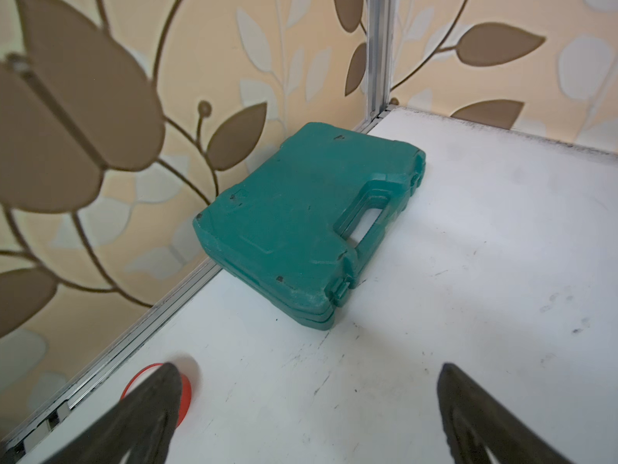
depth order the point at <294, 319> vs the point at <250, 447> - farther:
the point at <294, 319>
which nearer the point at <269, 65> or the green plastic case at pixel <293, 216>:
the green plastic case at pixel <293, 216>
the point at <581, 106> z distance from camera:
35.5 centimeters
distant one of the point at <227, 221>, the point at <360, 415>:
the point at <227, 221>
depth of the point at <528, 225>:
28.8 centimeters
